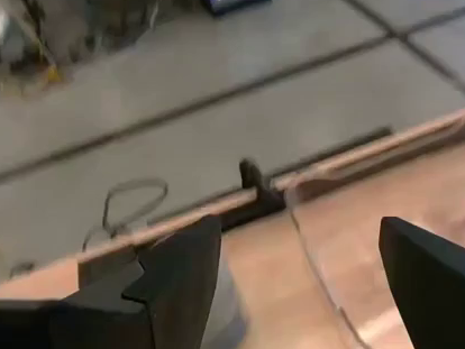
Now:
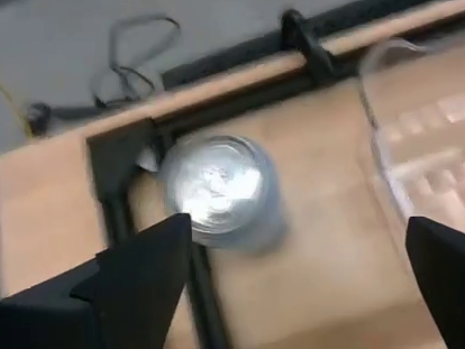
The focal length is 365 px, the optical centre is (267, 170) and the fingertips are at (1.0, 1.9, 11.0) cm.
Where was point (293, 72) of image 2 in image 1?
[248, 204]
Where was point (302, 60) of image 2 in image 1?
[255, 195]
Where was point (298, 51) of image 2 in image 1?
[253, 189]
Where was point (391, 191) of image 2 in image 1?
[326, 290]
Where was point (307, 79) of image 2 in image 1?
[259, 208]
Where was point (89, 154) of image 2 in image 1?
[78, 275]
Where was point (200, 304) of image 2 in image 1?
out of view
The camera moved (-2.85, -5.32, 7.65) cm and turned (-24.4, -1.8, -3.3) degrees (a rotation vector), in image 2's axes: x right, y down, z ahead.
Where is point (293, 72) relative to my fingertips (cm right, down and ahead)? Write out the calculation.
Match in image 1: (248, 204)
Lens distortion: small
Without the rotation = (248, 204) rotated by (24.4, 1.8, 3.3) degrees = (262, 43)
Disparity in x = 262 - 293 = -31 px
Pixels from centre = 262 - 267 = -5 px
Depth = (focal length * move right - pixels from centre * move ahead) / disparity = (365 * (-2.85) - (-5) * 7.65) / (-31) = (-1040.25 - (-38.25)) / (-31) = -1002 / (-31) = 32.3 cm
Right of the camera = (x - centre x) * depth / focal length = (293 - 267) * 32.3 / 365 = 2.3 cm
Down from the camera = (y - centre y) * depth / focal length = (72 - 170) * 32.3 / 365 = -8.7 cm
Offset = (right, down, depth) - fingertips = (2.3, -8.7, 32.3) - (1.0, 1.9, 11.0) = (1.3, -10.6, 21.3) cm
If I closed now, would that point be between the fingertips? no
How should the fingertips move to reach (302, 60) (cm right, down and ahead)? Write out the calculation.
Match in image 1: (255, 195)
Lens distortion: small
Without the rotation = (255, 195) rotated by (24.4, 1.8, 3.3) degrees = (269, 33)
Disparity in x = 269 - 302 = -33 px
Pixels from centre = 269 - 267 = 2 px
Depth = (focal length * move right - pixels from centre * move ahead) / disparity = (365 * (-2.85) - 2 * 7.65) / (-33) = (-1040.25 - 15.3) / (-33) = -1055.55 / (-33) = 32.0 cm
Right of the camera = (x - centre x) * depth / focal length = (302 - 267) * 32.0 / 365 = 3.1 cm
Down from the camera = (y - centre y) * depth / focal length = (60 - 170) * 32.0 / 365 = -9.6 cm
Offset = (right, down, depth) - fingertips = (3.1, -9.6, 32.0) - (1.0, 1.9, 11.0) = (2.1, -11.5, 21.0) cm
If I closed now, would that point be between the fingertips? no
